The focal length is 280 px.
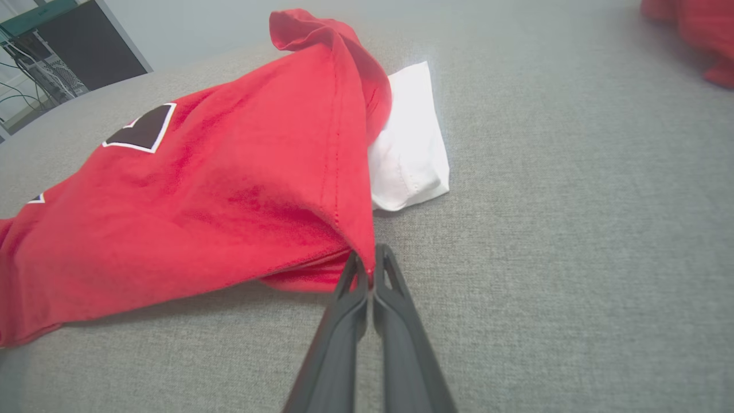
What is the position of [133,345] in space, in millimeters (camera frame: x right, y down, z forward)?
(-122, 60, 145)

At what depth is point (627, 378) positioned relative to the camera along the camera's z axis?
3.73 inches

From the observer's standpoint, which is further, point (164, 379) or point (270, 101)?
point (270, 101)

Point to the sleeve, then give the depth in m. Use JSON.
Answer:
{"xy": [410, 149], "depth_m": 0.151}

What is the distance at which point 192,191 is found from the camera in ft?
0.475

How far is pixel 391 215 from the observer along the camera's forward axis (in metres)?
0.146

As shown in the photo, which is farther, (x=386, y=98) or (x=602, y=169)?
(x=386, y=98)

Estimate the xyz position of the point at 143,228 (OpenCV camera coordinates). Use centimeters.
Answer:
(-11.5, -0.1, 14.5)

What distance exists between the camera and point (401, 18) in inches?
12.59

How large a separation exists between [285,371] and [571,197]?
0.153m

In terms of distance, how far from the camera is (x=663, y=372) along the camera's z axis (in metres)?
0.093

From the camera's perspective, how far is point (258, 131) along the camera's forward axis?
0.146 meters

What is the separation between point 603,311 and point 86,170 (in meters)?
0.272

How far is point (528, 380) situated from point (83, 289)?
211 mm

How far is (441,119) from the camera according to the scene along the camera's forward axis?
0.587 ft

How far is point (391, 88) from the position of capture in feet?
0.645

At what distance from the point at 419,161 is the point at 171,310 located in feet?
0.498

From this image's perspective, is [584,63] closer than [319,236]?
No
